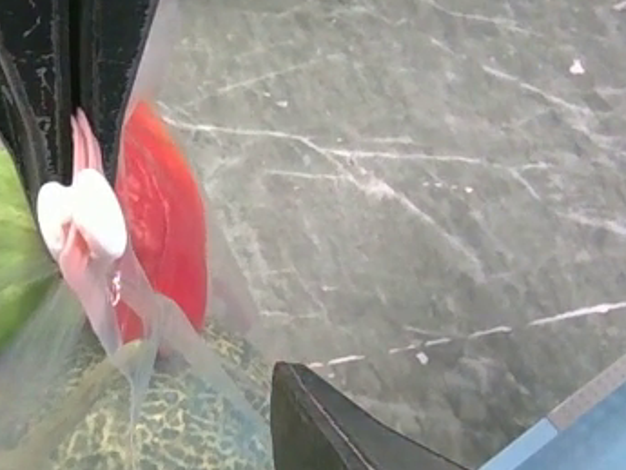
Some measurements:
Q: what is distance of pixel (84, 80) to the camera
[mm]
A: Around 156 mm
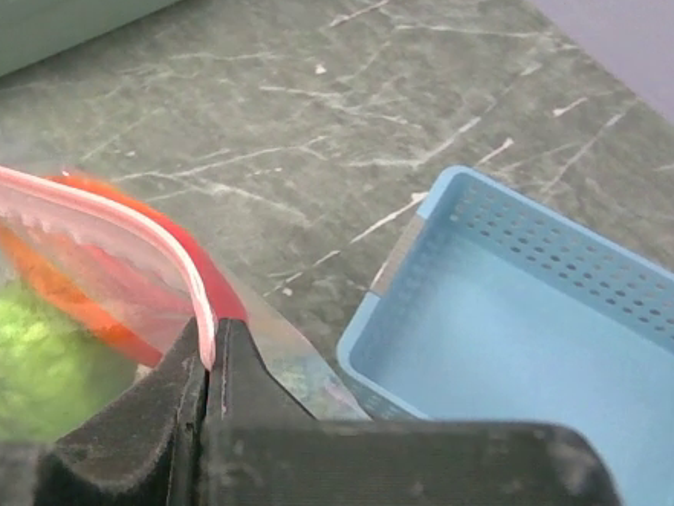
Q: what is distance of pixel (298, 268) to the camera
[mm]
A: Around 597 mm
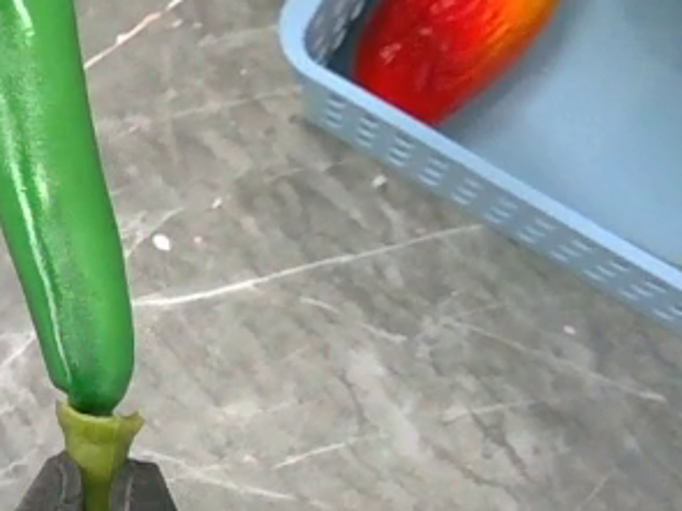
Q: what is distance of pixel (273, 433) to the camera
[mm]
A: Around 418 mm
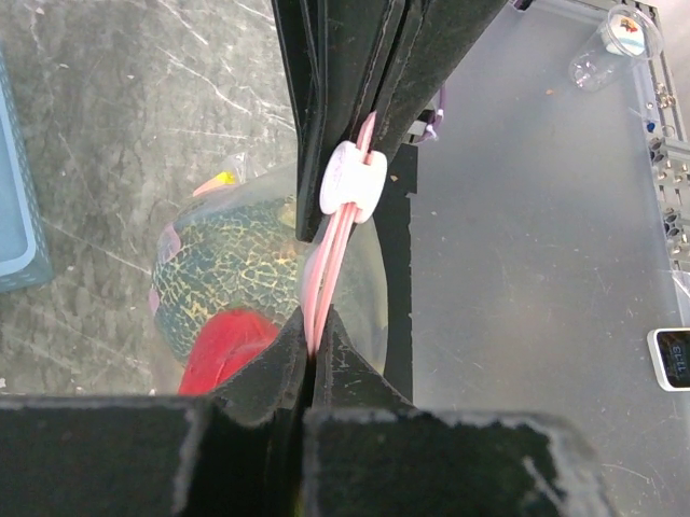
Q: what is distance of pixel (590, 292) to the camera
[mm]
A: Around 587 mm
